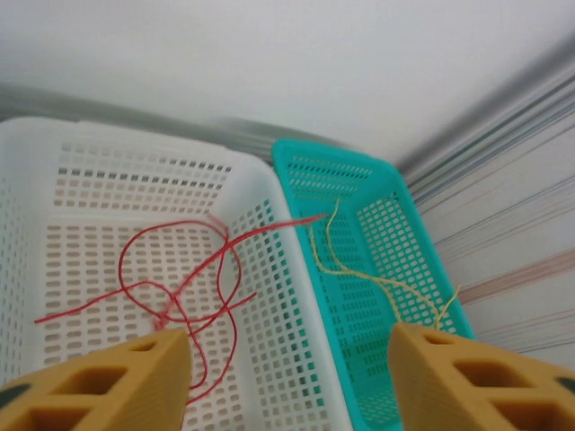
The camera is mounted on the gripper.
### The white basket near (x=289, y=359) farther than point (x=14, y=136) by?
7.7 centimetres.

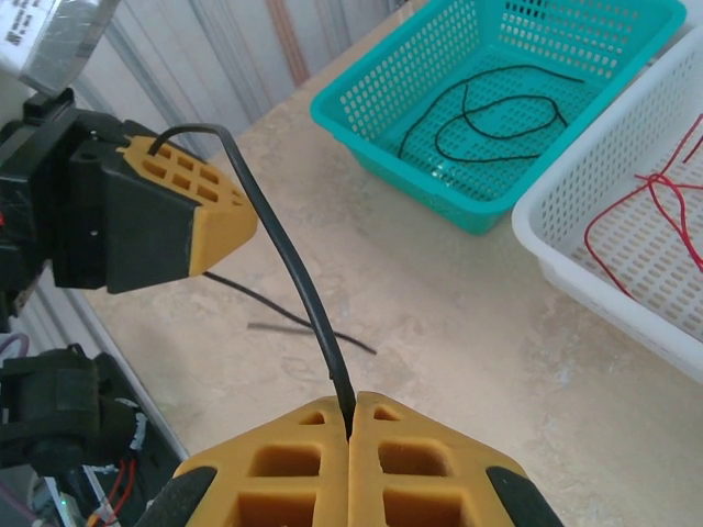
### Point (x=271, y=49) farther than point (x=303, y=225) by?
14.5 centimetres.

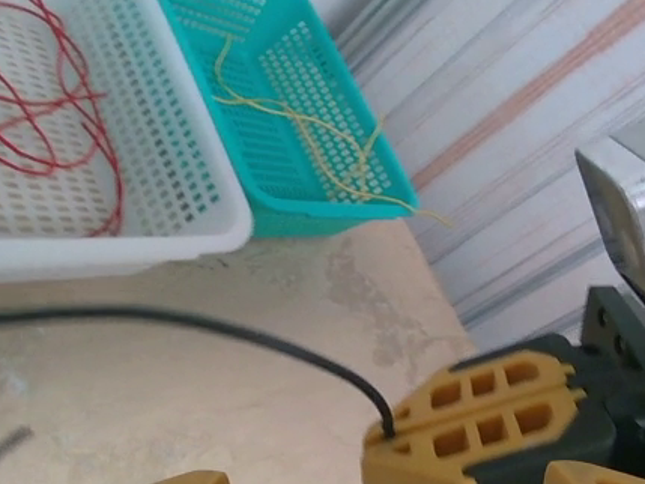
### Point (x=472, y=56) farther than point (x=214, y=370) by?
36.9 centimetres.

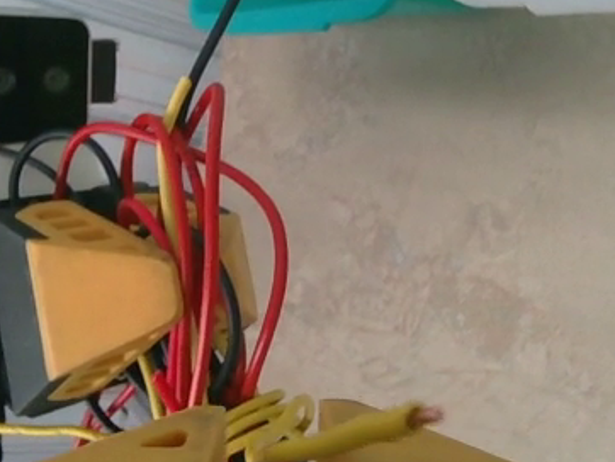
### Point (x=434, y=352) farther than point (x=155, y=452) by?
33.5 centimetres.

